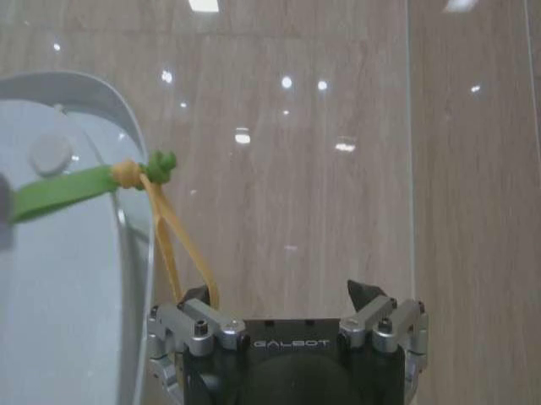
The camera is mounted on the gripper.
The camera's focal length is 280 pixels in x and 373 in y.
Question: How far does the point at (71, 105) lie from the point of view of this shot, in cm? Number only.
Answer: 33.6

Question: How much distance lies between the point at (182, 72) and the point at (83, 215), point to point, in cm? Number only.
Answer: 60.0

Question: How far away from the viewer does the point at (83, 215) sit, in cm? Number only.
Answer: 19.7

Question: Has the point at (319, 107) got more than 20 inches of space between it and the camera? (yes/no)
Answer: Yes

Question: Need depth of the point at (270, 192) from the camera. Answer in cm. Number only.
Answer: 65.8

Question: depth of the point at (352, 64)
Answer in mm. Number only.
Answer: 712

